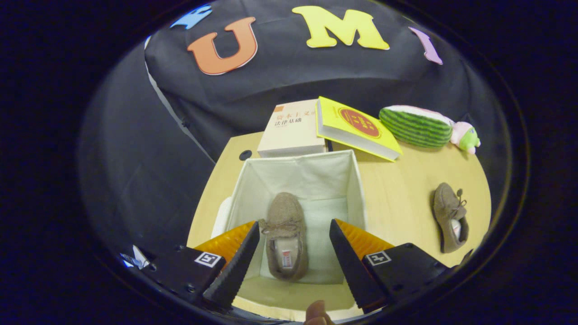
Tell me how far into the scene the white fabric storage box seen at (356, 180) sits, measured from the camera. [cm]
The camera is 19.5 cm from the white fabric storage box seen at (356, 180).
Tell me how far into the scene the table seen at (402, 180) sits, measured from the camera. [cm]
The camera is 32.9 cm from the table seen at (402, 180).
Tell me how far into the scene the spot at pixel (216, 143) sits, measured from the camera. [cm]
The camera is 74.9 cm from the spot at pixel (216, 143).
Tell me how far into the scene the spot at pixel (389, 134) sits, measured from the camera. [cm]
The camera is 39.6 cm from the spot at pixel (389, 134).
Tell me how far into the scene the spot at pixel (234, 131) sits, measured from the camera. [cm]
The camera is 69.0 cm from the spot at pixel (234, 131).
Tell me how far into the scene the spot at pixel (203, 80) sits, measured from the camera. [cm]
The camera is 45.8 cm from the spot at pixel (203, 80).
